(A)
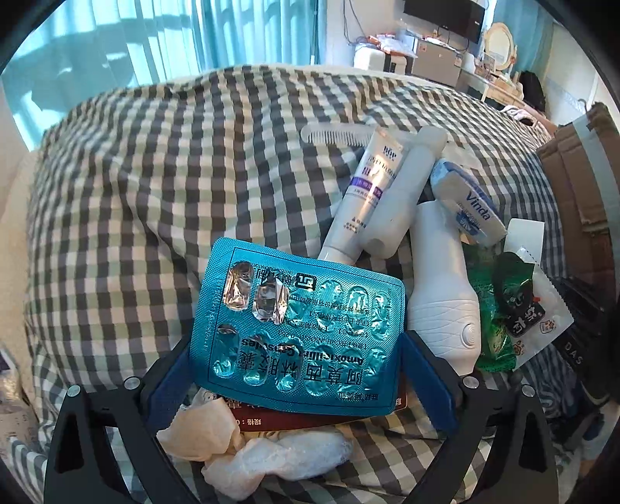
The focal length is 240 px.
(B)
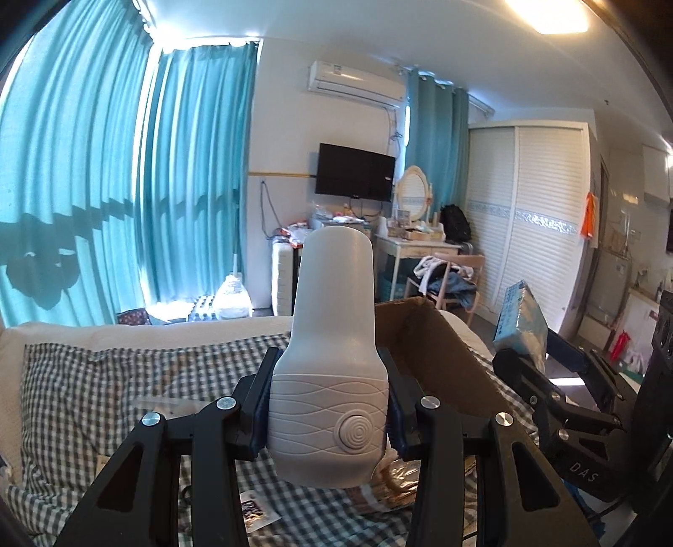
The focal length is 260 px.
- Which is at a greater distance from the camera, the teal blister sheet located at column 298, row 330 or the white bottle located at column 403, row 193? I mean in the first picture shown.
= white bottle
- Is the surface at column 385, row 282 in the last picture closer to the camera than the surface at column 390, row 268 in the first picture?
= No.
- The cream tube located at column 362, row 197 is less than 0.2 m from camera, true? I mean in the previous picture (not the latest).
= Yes.
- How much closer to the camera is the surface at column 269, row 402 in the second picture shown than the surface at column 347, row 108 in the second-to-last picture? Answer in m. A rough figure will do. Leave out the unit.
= 0.10
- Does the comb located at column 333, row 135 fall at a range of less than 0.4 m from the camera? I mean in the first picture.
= Yes.
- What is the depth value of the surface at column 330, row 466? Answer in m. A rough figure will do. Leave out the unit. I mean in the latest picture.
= 0.06
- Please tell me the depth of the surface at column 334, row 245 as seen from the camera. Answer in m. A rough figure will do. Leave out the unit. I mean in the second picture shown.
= 0.10
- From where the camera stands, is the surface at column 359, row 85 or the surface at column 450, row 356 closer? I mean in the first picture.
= surface at column 450, row 356
